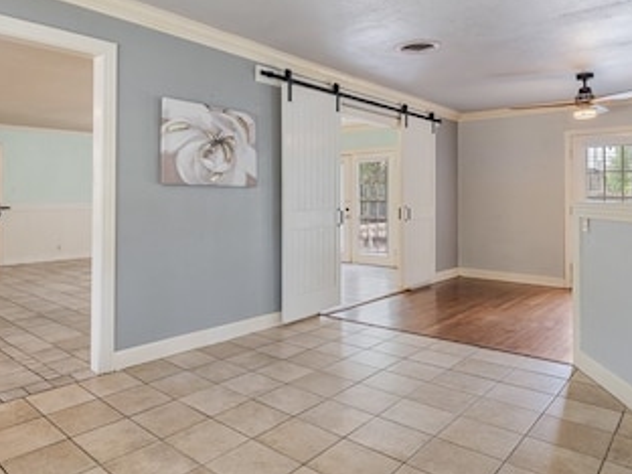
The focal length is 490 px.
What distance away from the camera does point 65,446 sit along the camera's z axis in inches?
87.8

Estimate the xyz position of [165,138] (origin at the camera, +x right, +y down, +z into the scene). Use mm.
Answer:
(-1122, -719, 3450)

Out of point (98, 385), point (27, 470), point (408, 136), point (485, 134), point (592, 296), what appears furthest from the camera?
point (485, 134)

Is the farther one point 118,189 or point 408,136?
point 408,136

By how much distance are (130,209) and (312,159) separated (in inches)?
81.8

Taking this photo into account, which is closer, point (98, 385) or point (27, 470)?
point (27, 470)

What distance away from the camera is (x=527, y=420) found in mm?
2810

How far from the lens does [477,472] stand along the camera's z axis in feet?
7.39

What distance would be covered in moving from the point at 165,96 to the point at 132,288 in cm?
142

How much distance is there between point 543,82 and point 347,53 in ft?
8.19

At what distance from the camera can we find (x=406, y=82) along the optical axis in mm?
5658

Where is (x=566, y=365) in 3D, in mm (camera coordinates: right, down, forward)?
(1710, 896, 3750)

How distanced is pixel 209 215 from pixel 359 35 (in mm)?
1887

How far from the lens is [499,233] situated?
772cm

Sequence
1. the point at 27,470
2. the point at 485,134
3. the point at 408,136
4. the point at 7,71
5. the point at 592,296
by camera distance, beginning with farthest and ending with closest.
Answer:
1. the point at 485,134
2. the point at 408,136
3. the point at 7,71
4. the point at 592,296
5. the point at 27,470

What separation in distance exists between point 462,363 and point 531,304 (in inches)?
103

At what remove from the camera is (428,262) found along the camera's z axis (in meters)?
7.10

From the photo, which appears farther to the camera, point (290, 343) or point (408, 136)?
point (408, 136)

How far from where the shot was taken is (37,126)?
7748 millimetres

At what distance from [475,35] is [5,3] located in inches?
133

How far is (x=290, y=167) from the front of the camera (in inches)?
180

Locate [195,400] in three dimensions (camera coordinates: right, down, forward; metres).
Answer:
(-0.73, 0.95, 2.84)

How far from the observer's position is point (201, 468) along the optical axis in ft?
7.01
